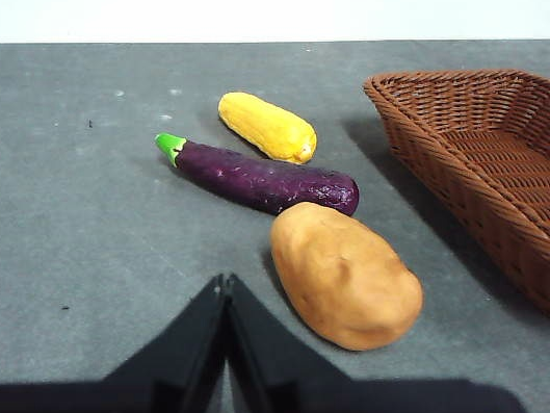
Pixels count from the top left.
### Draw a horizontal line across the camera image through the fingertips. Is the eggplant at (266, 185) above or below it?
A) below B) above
B

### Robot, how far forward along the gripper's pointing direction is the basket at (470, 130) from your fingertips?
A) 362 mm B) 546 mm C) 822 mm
A

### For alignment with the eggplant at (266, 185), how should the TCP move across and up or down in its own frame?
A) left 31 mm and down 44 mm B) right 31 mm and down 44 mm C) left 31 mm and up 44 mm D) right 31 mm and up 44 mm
B

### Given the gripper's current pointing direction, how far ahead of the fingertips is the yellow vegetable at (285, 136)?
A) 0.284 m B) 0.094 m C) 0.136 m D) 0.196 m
A

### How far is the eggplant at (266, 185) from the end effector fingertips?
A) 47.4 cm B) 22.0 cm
B

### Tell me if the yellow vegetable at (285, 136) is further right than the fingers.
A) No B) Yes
B

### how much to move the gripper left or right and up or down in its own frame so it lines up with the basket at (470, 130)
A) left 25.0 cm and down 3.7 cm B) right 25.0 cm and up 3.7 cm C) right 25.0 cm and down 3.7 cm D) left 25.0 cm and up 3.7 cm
C

